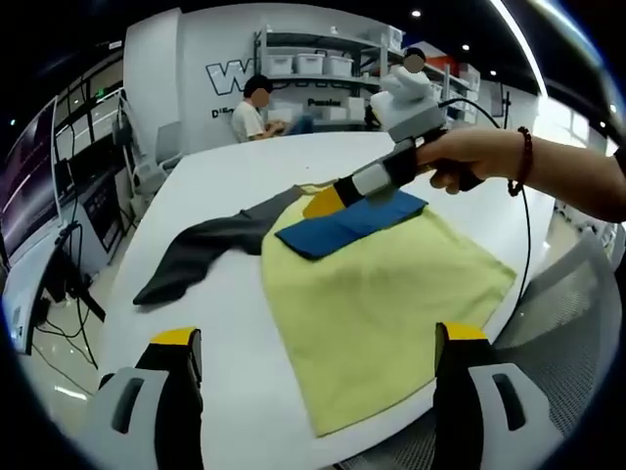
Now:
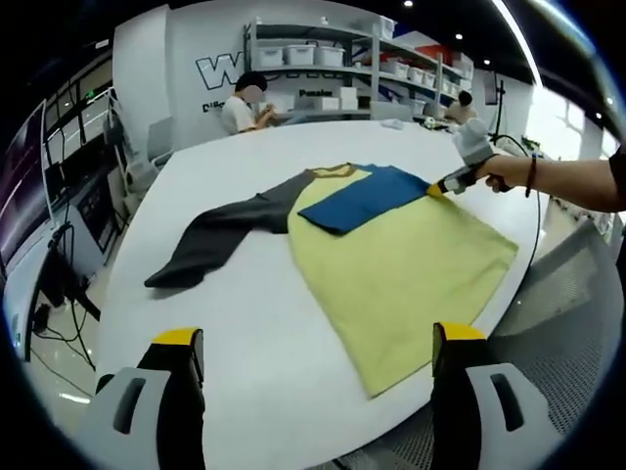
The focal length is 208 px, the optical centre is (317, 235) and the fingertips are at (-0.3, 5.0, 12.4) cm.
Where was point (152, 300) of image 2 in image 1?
[139, 313]
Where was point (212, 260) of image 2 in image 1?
[194, 275]
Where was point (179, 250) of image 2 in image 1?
[162, 265]
